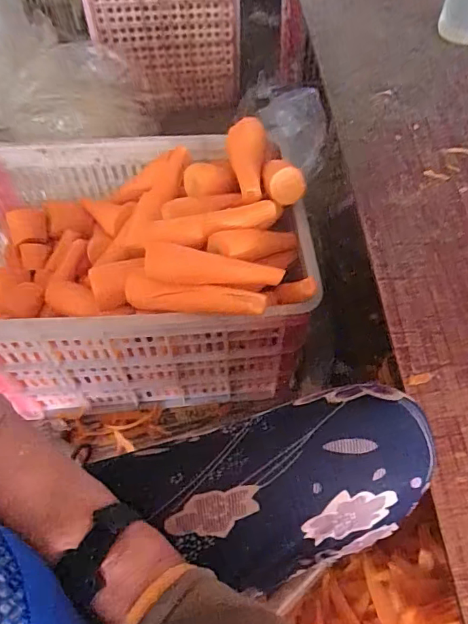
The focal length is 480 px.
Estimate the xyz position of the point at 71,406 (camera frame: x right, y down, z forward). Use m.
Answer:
(-0.267, 0.168, 0.815)

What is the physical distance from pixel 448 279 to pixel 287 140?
2.432ft

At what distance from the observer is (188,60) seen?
4.228ft

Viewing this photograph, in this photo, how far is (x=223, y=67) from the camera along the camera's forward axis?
1314mm

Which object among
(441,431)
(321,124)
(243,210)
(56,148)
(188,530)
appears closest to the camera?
(188,530)

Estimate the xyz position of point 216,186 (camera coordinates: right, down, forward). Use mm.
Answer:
(-19, -170, 733)

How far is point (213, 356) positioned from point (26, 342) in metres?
0.25

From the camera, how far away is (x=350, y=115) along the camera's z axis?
71.2cm

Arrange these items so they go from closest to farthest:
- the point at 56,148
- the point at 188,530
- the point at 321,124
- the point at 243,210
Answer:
the point at 188,530
the point at 243,210
the point at 56,148
the point at 321,124

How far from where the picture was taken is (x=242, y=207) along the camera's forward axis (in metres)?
0.66

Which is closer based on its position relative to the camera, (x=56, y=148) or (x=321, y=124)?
(x=56, y=148)

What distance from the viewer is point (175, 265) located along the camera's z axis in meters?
0.61

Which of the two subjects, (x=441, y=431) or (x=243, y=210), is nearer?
(x=441, y=431)

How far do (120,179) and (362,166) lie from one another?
1.391 ft

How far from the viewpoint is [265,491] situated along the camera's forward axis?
0.34 meters

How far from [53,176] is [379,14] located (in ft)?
2.14

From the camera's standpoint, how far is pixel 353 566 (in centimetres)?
50.7

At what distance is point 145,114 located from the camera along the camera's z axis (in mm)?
1252

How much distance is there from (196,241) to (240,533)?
40.1 cm

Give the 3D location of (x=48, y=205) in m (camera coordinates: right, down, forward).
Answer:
(-0.303, -0.165, 0.869)

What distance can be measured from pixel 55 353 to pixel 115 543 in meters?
0.42

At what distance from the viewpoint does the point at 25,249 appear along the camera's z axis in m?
0.83
